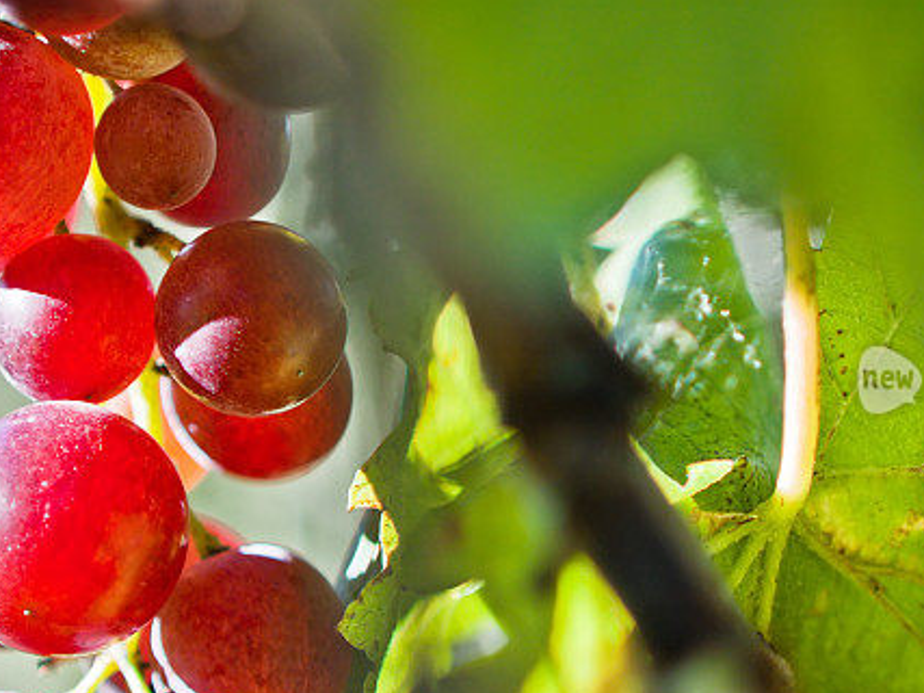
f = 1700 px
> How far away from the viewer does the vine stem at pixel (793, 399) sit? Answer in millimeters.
144 millimeters.
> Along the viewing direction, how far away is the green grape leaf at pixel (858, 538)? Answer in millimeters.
147 millimeters.
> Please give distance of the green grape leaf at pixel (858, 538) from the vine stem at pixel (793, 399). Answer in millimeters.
14 millimeters.
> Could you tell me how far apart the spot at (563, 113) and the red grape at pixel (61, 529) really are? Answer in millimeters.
72 millimeters.
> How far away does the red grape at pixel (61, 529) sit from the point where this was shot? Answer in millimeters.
132 millimeters.
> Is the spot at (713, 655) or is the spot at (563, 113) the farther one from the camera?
The spot at (713, 655).
